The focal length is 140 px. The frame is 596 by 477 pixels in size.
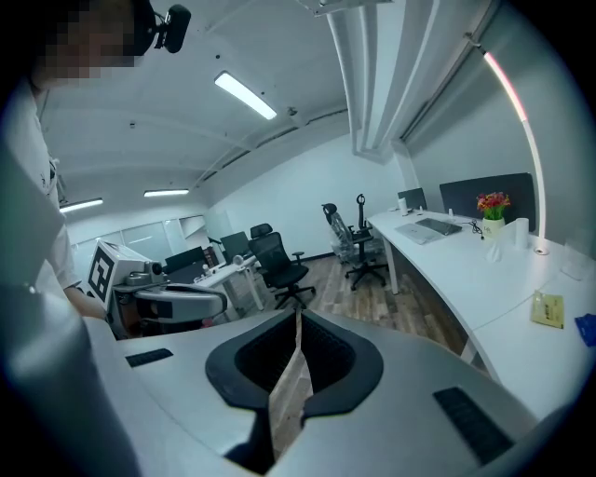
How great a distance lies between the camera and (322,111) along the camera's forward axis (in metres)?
2.592

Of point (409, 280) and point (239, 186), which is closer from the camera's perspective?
point (409, 280)

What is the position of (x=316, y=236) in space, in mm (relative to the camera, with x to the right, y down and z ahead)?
(431, -105, 3302)

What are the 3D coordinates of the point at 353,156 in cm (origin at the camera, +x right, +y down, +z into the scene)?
(117.4, -177.1, 262.4)

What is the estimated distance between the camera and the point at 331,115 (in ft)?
8.414

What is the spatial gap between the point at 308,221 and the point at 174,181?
13.668ft

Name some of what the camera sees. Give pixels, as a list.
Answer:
- ceiling strip light (246, 95)

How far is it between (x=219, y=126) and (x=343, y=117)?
8.765ft

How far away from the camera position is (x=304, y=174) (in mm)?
3071

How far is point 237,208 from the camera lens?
391.0 centimetres

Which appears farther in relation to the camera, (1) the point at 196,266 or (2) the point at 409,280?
(1) the point at 196,266

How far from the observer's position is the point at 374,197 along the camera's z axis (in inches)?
103.97

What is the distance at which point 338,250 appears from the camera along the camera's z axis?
1781 mm

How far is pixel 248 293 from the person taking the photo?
8.888 ft

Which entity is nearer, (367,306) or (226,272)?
(367,306)

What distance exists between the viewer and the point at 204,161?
3245 millimetres

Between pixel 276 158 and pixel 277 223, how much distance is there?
163.2 centimetres

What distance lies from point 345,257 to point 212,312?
174.3 centimetres
